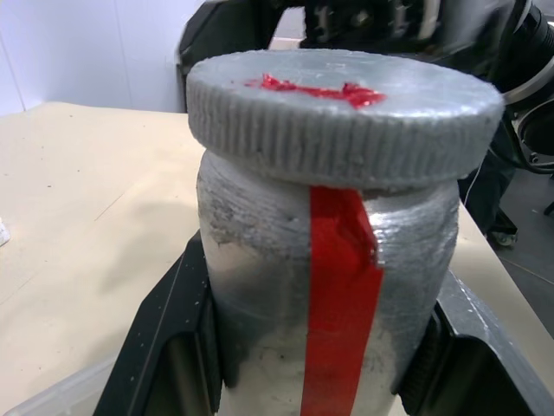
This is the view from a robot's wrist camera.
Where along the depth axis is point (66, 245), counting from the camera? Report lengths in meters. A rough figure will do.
It's about 0.32 meters away.

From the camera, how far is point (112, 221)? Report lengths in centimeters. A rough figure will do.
Close to 36 centimeters.

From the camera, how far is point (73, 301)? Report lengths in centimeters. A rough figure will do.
Point (73, 301) sits about 26 centimeters away.

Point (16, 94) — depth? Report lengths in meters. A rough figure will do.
It's about 0.66 meters away.

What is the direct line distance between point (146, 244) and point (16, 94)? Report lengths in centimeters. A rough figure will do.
My estimate is 57 centimeters.

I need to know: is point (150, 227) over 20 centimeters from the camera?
Yes

